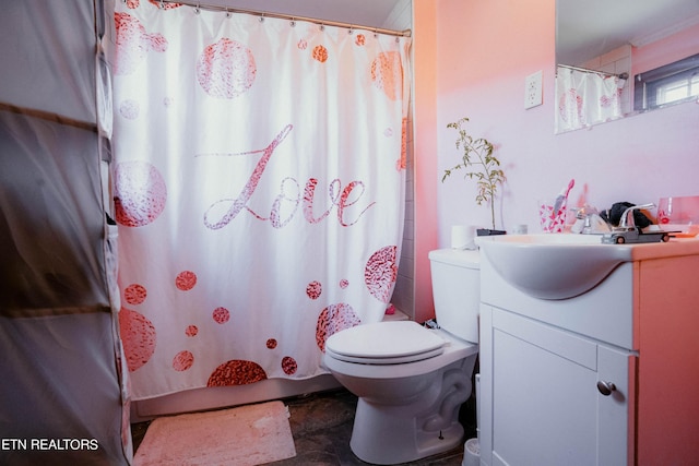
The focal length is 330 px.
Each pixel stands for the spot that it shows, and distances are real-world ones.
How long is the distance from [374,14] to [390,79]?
67 centimetres

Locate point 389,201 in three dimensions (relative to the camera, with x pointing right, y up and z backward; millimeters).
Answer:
(207, 164, -1702)

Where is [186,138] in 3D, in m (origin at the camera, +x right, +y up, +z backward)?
(-0.72, 0.42, -1.45)

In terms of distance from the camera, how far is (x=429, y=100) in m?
1.81

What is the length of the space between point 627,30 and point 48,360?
5.63ft

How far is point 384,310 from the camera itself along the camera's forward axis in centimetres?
170

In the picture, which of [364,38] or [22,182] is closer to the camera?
[22,182]

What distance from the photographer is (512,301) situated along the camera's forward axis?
34.8 inches

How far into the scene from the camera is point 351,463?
1.25 meters

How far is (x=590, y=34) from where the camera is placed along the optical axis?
104 cm

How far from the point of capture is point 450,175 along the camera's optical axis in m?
1.71

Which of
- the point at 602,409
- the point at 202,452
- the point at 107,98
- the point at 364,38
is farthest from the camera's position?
the point at 364,38

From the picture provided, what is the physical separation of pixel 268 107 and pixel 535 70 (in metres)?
1.12

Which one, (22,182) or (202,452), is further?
(202,452)

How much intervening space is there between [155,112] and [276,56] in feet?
1.96

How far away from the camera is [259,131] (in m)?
1.52

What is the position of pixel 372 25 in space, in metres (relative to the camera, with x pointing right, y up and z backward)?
(0.16, 1.38, -2.18)

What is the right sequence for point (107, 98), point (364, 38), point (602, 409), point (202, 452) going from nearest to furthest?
point (602, 409)
point (107, 98)
point (202, 452)
point (364, 38)

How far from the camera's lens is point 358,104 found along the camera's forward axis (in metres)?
1.65

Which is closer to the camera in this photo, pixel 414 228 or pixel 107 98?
pixel 107 98

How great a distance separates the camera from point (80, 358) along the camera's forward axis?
0.77 meters

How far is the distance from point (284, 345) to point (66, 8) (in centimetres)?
141

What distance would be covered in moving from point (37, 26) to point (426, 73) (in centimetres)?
160
